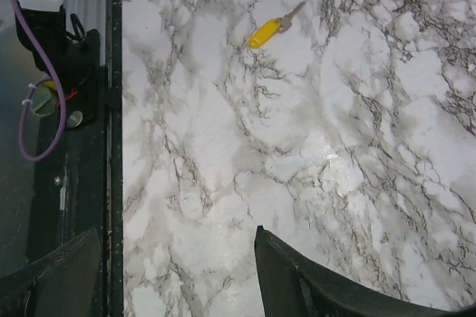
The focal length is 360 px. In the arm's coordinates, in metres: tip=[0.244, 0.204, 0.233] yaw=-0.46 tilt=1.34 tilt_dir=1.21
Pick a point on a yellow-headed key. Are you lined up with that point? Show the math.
Yellow-headed key: at (272, 25)
Spot straight below the gripper: (273, 307)
Gap right in the picture ≈ 0.040 m
Gap up in the picture ≈ 0.347 m
Picture right, in the arm's axes = (cos(yaw), sin(yaw)) = (cos(-0.46), sin(-0.46)) = (0.896, -0.444)
Picture up, in the arm's axes = (-sin(yaw), cos(yaw)) = (0.444, 0.896)
Move = gap right × picture right + gap up × picture up = 0.040 × (0.896, -0.444) + 0.347 × (0.444, 0.896) = (0.190, 0.293) m
Goal = tip + move = (0.244, 0.204) + (0.190, 0.293) = (0.434, 0.497) m
Length of the move = √(0.190² + 0.293²) = 0.349 m
Lined up (within 0.02 m)? 0.349 ≥ 0.02, so no
